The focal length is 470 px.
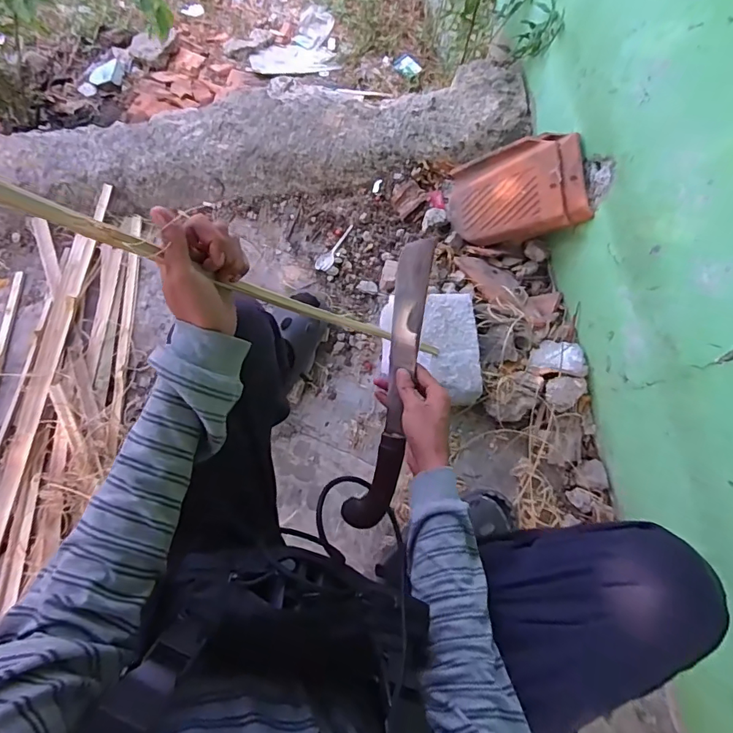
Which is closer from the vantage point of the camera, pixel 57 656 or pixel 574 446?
pixel 57 656

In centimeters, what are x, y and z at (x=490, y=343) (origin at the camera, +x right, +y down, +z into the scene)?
(26.9, -5.6, 103.5)

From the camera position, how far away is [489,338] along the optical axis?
1.04m

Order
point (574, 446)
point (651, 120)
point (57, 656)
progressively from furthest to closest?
point (574, 446), point (651, 120), point (57, 656)

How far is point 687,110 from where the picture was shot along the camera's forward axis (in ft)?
2.23

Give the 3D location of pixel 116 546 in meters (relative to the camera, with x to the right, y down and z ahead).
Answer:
(-0.211, 0.149, 0.403)

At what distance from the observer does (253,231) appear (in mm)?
1148

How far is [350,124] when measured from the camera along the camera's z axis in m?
1.15

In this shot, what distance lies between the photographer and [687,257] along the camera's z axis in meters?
0.71

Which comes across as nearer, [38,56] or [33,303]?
[33,303]

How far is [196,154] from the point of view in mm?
1096

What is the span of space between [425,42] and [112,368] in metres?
1.71

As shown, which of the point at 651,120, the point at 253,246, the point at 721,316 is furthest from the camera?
the point at 253,246

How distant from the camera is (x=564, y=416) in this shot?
3.270 feet

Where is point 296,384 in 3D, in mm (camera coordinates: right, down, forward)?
(-156, 33, 1026)

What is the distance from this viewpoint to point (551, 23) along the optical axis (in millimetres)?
977

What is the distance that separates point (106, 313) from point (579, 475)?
3.578 ft

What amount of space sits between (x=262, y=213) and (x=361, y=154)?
29.8cm

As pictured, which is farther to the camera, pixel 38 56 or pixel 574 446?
pixel 38 56

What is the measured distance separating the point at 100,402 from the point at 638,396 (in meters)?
1.05

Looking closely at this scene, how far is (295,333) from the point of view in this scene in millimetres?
985

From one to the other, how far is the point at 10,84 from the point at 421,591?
2.07 m

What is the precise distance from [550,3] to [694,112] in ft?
1.85
